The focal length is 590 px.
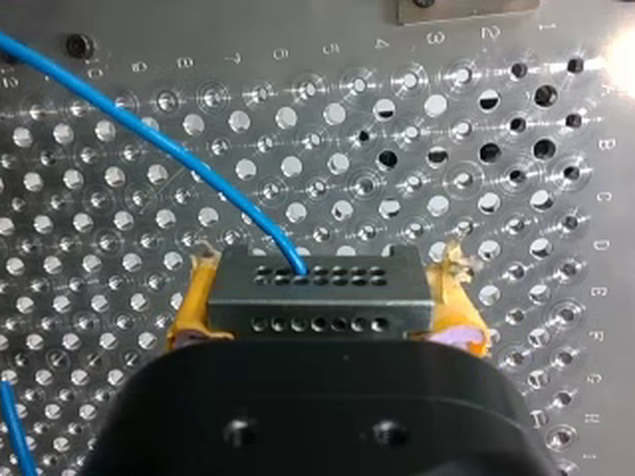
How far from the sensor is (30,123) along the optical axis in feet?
0.873

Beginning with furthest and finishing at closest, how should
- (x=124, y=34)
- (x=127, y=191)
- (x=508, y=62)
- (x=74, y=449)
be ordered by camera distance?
(x=74, y=449)
(x=127, y=191)
(x=124, y=34)
(x=508, y=62)

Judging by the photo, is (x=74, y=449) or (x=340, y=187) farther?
(x=74, y=449)

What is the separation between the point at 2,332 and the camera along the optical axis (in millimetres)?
302

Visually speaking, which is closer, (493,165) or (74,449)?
(493,165)

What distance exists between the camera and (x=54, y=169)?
0.271m

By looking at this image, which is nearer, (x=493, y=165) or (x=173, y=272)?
(x=493, y=165)

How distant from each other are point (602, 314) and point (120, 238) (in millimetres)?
216

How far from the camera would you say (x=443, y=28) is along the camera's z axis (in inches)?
8.97

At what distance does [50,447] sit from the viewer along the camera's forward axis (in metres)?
0.321

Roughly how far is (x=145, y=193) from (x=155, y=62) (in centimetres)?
5.7

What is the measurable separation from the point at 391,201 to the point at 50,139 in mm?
154

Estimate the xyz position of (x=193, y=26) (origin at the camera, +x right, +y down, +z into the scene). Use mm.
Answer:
(-50, -86, 242)

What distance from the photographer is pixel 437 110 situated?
23.7 centimetres

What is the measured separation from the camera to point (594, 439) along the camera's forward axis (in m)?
0.269

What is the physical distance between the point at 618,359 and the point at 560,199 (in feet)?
0.252

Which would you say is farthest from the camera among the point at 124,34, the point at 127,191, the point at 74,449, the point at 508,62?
the point at 74,449

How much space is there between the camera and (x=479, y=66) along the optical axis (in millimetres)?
230

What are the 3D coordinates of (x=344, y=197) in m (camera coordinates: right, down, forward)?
(0.011, -0.017, 0.254)

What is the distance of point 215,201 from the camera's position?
264mm

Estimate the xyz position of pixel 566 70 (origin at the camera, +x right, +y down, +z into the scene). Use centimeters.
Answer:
(9.4, -6.3, 22.5)

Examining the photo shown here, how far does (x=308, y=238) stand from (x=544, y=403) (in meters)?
0.130

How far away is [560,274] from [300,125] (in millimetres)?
125
